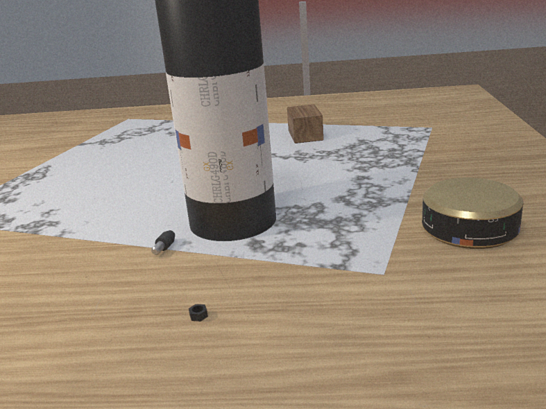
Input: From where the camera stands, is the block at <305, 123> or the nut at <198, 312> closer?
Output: nut
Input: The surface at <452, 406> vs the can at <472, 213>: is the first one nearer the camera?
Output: yes
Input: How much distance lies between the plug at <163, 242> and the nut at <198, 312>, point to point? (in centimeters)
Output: 12.0
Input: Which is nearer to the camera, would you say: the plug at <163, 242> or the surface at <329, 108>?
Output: plug at <163, 242>
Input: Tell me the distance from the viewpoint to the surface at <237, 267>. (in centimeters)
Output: 48.9
